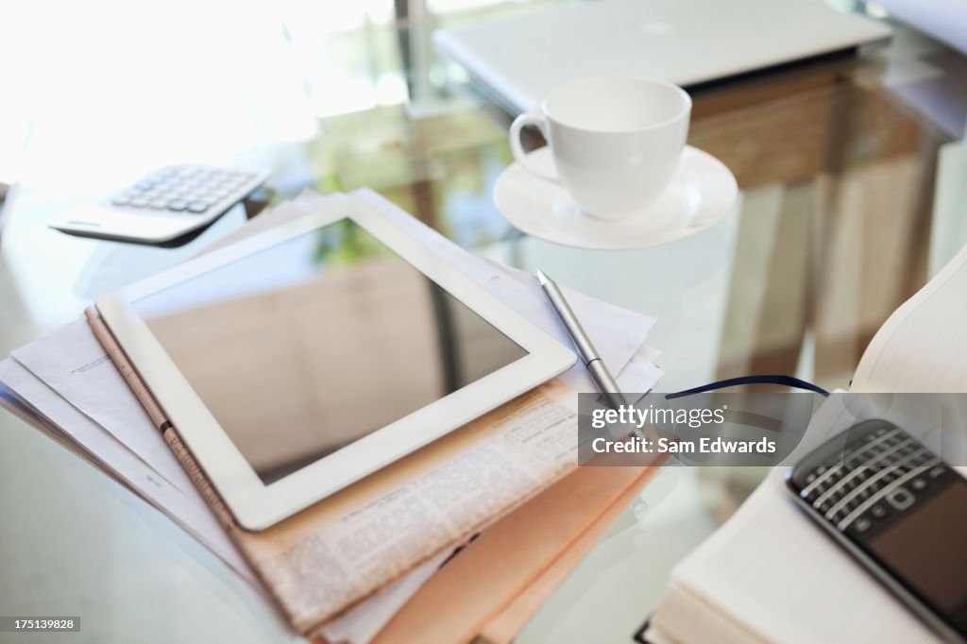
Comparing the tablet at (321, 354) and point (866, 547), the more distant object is the tablet at (321, 354).
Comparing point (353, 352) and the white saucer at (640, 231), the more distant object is the white saucer at (640, 231).
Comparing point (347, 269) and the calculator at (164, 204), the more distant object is the calculator at (164, 204).
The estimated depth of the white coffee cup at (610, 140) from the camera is 69.6 centimetres.
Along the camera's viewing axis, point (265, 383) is 60.5 centimetres out.
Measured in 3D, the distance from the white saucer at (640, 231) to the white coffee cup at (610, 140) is 6.6 centimetres.
